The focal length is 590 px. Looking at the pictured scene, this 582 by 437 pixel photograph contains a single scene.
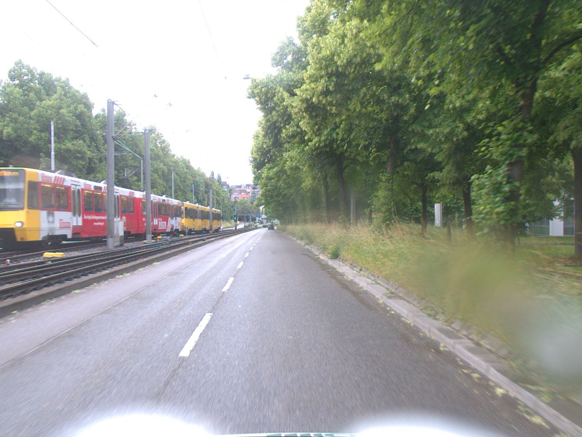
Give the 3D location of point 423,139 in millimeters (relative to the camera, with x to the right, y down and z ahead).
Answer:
(4145, -2349, 18470)

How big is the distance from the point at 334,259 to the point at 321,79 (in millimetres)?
6161

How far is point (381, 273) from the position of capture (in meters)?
13.8

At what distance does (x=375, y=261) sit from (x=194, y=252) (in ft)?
43.5

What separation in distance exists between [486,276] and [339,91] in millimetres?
10706

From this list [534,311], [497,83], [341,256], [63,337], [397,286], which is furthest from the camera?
[341,256]

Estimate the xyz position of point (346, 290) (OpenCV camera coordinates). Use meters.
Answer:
(1.22, 1.50, 12.96)

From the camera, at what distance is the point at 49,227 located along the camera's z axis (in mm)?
26644

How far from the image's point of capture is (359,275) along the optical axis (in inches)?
586

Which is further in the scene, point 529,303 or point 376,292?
point 376,292

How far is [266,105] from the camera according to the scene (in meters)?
28.0

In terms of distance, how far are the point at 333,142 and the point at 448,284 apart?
17804mm

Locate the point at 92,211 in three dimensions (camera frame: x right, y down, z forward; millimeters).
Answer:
(-11124, -381, 32765)

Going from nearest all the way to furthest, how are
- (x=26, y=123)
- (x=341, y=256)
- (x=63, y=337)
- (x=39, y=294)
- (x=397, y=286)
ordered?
(x=63, y=337) → (x=39, y=294) → (x=397, y=286) → (x=341, y=256) → (x=26, y=123)

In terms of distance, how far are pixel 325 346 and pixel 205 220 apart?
72.6 m

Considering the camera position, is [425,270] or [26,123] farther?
[26,123]

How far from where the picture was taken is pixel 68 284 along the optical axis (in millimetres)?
12112

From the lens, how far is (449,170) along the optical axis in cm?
2338

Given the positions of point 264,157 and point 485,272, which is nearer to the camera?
point 485,272

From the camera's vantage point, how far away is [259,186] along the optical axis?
71.2m

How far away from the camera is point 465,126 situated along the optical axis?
1783cm

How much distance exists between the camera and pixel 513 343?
6.07 metres

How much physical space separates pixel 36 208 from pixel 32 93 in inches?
1940
